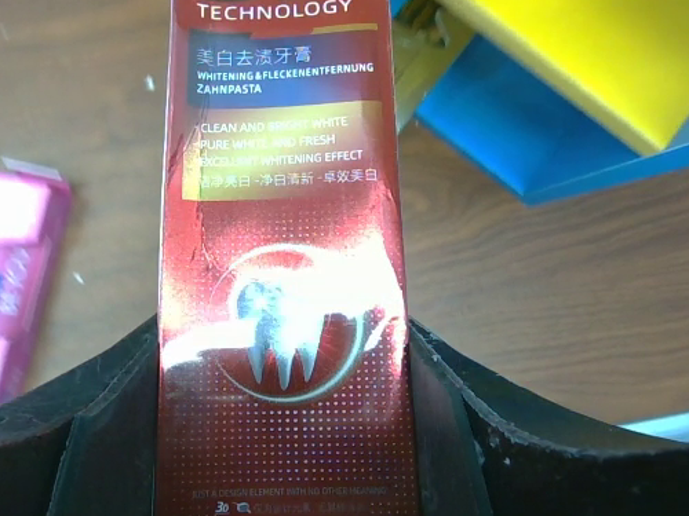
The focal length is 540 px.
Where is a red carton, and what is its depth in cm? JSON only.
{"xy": [288, 454], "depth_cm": 10.6}
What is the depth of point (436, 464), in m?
0.095
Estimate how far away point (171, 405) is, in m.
0.111
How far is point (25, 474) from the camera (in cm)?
5.8
